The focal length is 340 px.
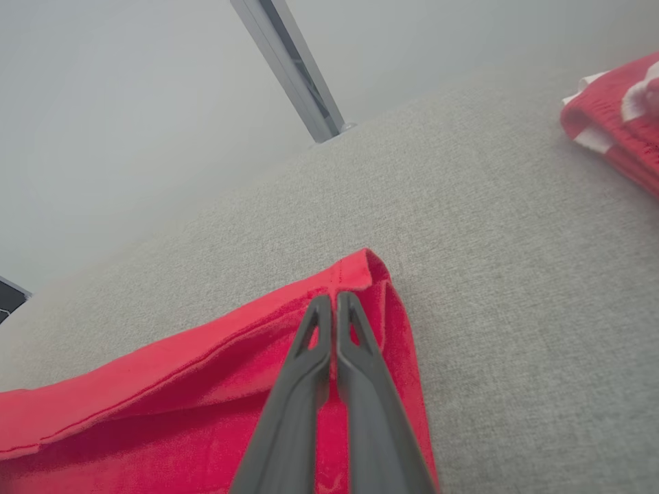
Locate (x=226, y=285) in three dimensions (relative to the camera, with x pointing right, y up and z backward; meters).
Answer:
(-0.080, -0.030, -0.257)

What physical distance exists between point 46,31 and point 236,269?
605mm

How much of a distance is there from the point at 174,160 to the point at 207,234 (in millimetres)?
450

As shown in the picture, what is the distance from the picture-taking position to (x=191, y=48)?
57.3 cm

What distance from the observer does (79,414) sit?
0.19m

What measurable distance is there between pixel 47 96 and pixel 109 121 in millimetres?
109

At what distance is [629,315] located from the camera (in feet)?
0.41

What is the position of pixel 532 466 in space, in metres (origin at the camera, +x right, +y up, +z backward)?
(0.071, -0.077, -0.110)

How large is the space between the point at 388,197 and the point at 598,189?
0.12m

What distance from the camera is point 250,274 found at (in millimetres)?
252

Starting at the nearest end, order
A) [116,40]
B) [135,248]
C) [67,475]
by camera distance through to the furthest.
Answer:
[67,475] < [135,248] < [116,40]

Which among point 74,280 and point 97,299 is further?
point 74,280

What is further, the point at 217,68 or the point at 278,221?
the point at 217,68

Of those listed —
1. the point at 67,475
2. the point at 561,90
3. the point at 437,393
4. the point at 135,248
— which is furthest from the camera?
the point at 135,248

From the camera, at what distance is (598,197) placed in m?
0.17

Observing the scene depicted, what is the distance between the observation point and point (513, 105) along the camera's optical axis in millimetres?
249

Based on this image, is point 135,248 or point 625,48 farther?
point 135,248

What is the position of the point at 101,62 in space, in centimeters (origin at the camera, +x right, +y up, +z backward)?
(-38.9, 31.4, -58.2)

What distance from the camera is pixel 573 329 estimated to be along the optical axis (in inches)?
5.19

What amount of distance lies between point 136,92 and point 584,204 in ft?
2.31

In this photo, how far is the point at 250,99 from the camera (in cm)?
63.0

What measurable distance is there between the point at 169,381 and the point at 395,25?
0.60 metres

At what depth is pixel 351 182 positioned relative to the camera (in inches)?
10.89
